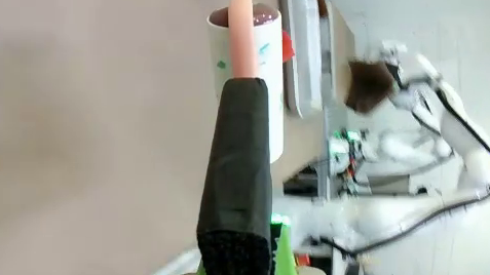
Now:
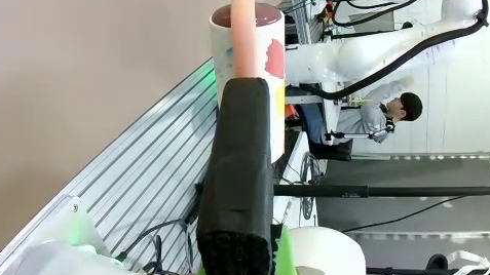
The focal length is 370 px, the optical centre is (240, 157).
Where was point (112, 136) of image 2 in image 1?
[171, 257]
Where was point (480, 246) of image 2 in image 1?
out of view
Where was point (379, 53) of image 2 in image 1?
[397, 218]
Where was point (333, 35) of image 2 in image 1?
[350, 192]
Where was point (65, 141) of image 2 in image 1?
[137, 251]
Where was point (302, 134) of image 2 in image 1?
out of view
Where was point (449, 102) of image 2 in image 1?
[453, 265]
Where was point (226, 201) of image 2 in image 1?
on the gripper
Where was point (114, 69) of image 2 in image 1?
[184, 199]
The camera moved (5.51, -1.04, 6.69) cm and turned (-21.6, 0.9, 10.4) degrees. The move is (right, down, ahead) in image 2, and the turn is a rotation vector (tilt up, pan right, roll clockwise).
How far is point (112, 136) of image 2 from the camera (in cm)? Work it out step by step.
Same point in image 1: (171, 257)
Lens distortion: too large to triangulate
Depth by eye: about 38.6 cm
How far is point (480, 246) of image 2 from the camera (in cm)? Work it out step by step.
Same point in image 1: out of view, so can't triangulate
Depth by eye: about 288.6 cm
